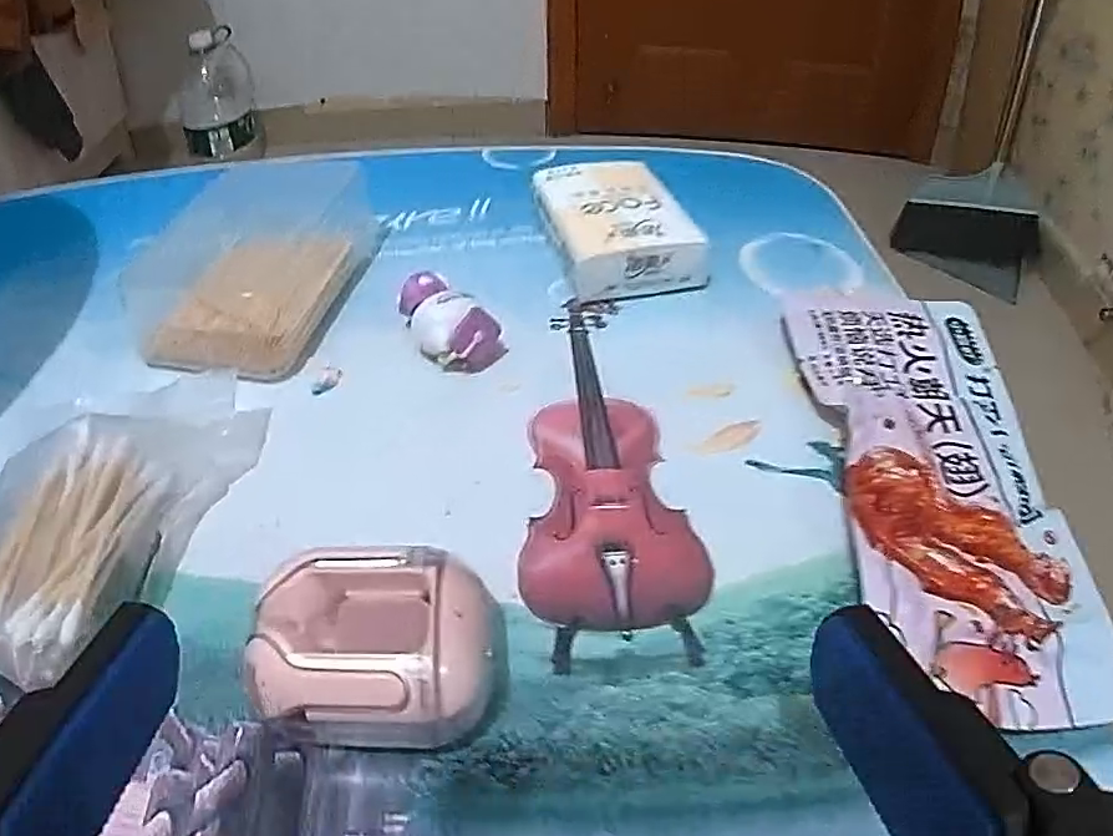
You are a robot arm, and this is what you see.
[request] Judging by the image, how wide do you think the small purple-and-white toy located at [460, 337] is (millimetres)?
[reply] The small purple-and-white toy located at [460, 337]: about 22 mm.
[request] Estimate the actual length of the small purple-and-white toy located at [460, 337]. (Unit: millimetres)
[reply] About 37 mm, I think.
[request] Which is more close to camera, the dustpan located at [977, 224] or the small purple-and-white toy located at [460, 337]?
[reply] The small purple-and-white toy is nearer.
